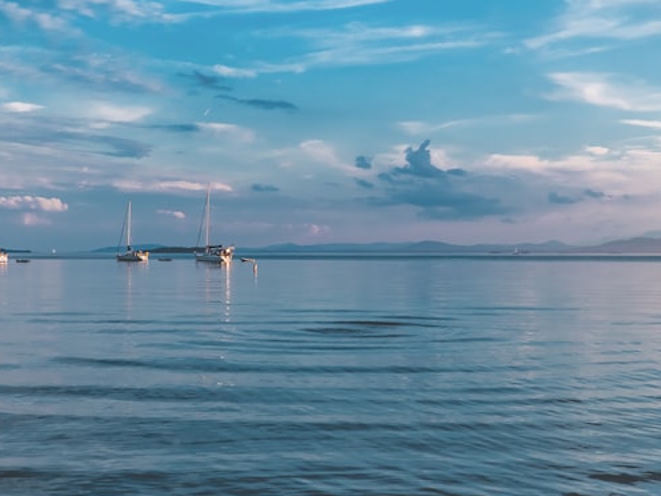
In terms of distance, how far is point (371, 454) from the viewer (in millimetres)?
18859

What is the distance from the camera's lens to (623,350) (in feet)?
129

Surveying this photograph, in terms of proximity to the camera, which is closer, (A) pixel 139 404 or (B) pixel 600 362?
(A) pixel 139 404

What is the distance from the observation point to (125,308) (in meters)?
66.7

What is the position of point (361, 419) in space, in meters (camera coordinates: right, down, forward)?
(0.89, 5.07, 22.82)

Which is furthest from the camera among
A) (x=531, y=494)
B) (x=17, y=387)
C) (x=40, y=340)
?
(x=40, y=340)

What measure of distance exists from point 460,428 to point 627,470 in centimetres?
496

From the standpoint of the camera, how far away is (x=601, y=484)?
16677 mm

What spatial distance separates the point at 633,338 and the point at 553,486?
31168 mm

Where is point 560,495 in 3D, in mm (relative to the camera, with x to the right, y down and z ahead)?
(4623, 4994, 15932)

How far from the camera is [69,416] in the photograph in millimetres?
22651

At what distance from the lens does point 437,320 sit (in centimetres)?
5575

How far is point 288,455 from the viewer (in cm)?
1860

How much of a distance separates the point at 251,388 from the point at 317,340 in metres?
15.8

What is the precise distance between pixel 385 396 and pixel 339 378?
4.11 m

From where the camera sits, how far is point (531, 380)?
1177 inches

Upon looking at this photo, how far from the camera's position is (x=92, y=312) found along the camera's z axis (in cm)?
6182

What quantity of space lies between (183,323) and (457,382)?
28628mm

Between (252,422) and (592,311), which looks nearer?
(252,422)

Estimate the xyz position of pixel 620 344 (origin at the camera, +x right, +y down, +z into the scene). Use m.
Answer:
(15.35, 5.11, 41.59)

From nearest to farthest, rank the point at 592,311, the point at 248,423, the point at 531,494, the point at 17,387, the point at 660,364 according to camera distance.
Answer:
the point at 531,494 < the point at 248,423 < the point at 17,387 < the point at 660,364 < the point at 592,311

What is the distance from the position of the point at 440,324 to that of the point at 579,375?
70.5 feet

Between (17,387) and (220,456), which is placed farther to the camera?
(17,387)
